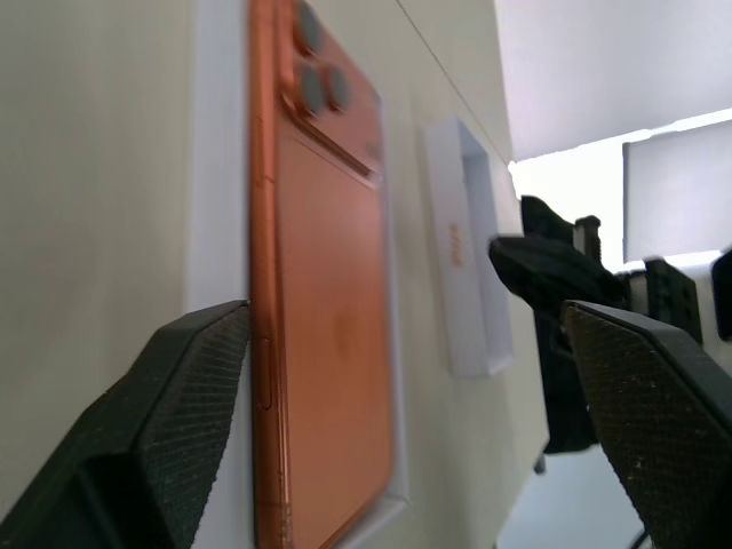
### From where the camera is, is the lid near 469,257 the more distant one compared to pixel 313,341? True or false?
True

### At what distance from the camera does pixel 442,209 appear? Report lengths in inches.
12.9 inches

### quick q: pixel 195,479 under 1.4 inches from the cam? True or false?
False

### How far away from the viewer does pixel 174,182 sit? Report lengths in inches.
4.7 inches

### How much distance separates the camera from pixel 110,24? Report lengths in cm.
11.1 centimetres

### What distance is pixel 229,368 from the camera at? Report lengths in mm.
88 millimetres

